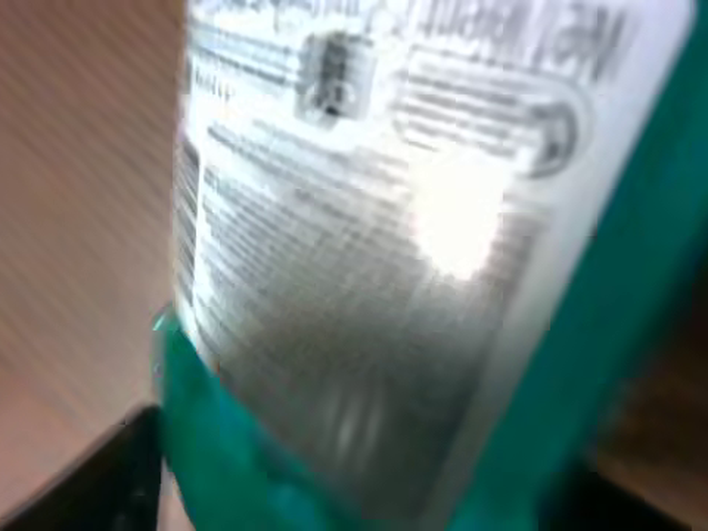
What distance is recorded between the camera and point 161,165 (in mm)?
99

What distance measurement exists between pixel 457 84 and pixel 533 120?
0.011 m

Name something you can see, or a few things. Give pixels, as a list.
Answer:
- bottle (403,221)

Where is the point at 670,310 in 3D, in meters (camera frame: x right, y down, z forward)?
(0.048, 0.007, 0.077)

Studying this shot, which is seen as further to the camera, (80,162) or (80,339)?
(80,339)

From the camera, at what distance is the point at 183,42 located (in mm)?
87

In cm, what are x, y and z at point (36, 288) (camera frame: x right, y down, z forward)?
(-9.2, 0.7, 13.1)

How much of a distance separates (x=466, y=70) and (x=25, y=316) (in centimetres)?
14.4

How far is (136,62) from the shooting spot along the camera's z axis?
0.300 ft

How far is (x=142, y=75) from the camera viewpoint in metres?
0.092

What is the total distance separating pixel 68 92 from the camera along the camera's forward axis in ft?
0.328

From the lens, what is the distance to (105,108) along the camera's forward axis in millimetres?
98

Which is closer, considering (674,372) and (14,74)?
(674,372)

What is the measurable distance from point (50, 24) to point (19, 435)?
0.152 metres

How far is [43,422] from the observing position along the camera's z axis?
0.160 metres

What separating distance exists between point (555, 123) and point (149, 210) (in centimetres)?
8.3

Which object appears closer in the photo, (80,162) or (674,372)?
(674,372)

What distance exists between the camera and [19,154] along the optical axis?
11.2 centimetres
